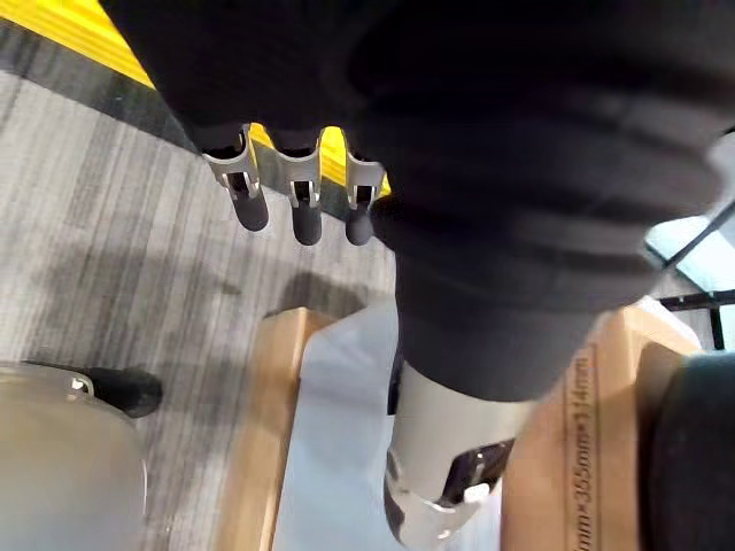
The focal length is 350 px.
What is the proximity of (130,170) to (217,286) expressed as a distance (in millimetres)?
220

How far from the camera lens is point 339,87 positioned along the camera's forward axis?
0.201 ft

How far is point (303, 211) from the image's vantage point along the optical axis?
0.619ft

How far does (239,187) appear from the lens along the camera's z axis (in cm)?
15.9

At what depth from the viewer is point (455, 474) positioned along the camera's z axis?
0.07 metres

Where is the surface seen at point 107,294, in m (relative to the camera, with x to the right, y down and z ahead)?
(-0.386, 0.009, 0.503)

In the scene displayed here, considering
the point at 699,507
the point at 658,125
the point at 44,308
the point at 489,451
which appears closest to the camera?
the point at 658,125

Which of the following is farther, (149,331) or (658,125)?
(149,331)

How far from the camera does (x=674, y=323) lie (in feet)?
0.71

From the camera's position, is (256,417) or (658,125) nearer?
(658,125)

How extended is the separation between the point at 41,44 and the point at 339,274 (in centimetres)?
57.6

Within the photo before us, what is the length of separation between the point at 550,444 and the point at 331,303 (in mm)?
541

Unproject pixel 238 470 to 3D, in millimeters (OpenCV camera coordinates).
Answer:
(-218, 291, 557)

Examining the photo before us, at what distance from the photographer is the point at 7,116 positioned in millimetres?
473

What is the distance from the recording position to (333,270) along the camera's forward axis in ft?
2.34

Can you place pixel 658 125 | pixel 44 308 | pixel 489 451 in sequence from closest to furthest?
pixel 658 125 < pixel 489 451 < pixel 44 308

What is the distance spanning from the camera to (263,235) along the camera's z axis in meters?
0.64

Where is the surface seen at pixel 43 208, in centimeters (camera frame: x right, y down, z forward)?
(-45.8, -11.0, 47.9)

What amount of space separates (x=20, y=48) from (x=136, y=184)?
23.6 centimetres

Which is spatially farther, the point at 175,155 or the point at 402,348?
the point at 175,155

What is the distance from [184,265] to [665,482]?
612mm

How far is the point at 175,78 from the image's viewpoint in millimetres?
74

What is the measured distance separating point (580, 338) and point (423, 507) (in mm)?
52
